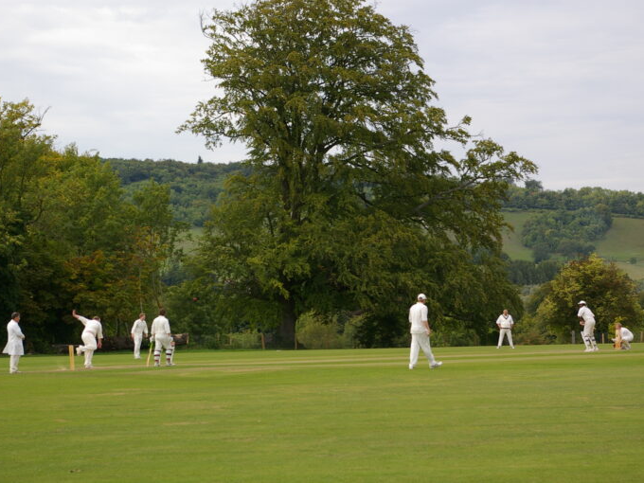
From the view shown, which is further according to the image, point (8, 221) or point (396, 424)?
point (8, 221)

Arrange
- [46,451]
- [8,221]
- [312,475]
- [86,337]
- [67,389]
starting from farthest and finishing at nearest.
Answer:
[8,221], [86,337], [67,389], [46,451], [312,475]

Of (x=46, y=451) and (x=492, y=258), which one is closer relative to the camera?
(x=46, y=451)

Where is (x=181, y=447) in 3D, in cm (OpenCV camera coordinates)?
(-178, 260, 1216)

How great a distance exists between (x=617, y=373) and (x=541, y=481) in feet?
47.4

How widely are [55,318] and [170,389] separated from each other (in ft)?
140

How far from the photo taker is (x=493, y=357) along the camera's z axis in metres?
34.2

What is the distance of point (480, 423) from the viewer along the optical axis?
1364 cm

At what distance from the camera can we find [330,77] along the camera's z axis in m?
59.2

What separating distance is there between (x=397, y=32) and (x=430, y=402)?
48726 mm

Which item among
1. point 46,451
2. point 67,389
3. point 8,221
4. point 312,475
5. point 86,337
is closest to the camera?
point 312,475

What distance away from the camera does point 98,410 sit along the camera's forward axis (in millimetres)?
16836

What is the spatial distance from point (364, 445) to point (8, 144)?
2117 inches

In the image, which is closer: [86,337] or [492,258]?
[86,337]

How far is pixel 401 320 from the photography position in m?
63.3

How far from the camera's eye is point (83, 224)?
2789 inches

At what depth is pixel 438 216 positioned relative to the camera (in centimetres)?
6443

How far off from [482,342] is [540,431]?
54.2 metres

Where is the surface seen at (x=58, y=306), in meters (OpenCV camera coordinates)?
(-16.55, 4.07, 60.65)

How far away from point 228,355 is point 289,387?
24928mm

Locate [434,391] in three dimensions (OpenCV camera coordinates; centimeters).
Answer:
(221, 296, 1882)

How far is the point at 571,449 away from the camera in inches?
440

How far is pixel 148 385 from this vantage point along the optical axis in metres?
22.6
